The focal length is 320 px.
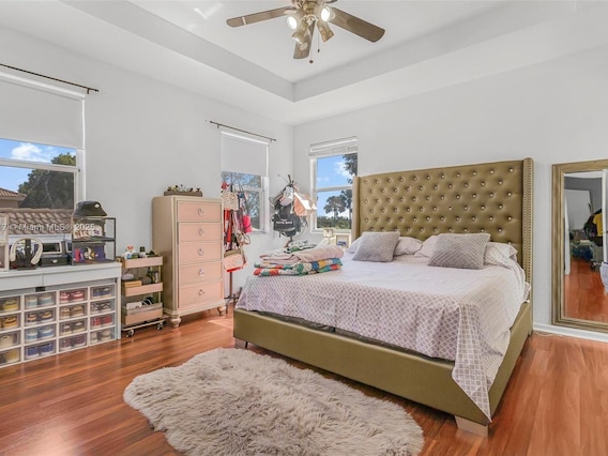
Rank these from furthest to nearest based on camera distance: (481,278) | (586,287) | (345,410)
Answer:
(586,287) → (481,278) → (345,410)

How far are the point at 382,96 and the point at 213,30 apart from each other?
208 centimetres

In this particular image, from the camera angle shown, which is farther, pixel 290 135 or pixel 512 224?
pixel 290 135

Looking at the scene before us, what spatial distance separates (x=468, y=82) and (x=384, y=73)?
99 cm

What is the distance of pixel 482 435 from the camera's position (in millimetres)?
1630

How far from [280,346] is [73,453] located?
1.34 metres

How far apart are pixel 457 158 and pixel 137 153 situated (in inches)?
138

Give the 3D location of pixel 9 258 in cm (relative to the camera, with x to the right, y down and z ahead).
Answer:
(-223, 23, 242)

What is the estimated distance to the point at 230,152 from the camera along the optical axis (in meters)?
4.34

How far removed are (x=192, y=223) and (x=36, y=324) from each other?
1524 mm

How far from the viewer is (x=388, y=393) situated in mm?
2051

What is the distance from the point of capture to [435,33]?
301cm

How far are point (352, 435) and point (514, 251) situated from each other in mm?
2504

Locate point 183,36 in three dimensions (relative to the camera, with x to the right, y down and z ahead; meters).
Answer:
(-1.11, -1.76, 2.97)

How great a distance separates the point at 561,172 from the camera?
308 cm

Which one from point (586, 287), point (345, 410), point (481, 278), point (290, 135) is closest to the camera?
point (345, 410)

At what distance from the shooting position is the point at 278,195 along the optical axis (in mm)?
4891

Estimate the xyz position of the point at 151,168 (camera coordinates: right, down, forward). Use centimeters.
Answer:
(-167, -65, 351)

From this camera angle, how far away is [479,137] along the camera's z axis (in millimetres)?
3526

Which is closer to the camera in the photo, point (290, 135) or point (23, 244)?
point (23, 244)

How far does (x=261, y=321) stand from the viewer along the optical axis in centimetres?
260

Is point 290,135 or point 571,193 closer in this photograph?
point 571,193

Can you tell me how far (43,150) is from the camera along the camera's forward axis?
2845 millimetres
